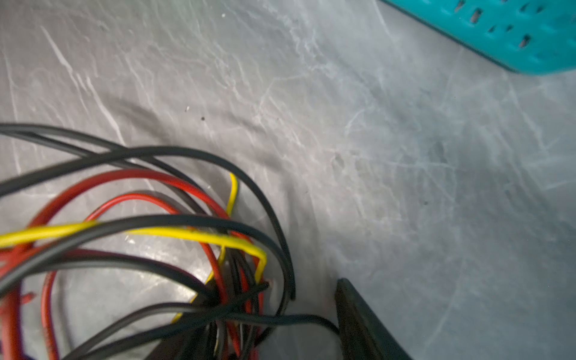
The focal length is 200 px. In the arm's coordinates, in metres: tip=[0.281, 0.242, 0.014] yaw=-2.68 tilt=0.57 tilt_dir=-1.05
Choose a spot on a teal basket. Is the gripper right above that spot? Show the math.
Teal basket: at (517, 35)
Where the gripper would land: (283, 289)
Offset right in the image ≈ 0.100 m
Offset up in the image ≈ 0.106 m
Image right, in the arm's axes = (cos(yaw), sin(yaw)) = (cos(-2.68), sin(-2.68)) = (-0.895, -0.445)
Image up, in the arm's axes = (-sin(yaw), cos(yaw)) = (0.445, -0.895)
Move = offset right × image right + offset up × image up = 0.100 × (-0.895, -0.445) + 0.106 × (0.445, -0.895) = (-0.042, -0.139) m
Goal = tip + move = (0.281, 0.242) + (-0.042, -0.139) = (0.239, 0.103) m
Length of the move = √((-0.042)² + (-0.139)²) = 0.145 m
Lined up (within 0.02 m)? 0.145 ≥ 0.02, so no
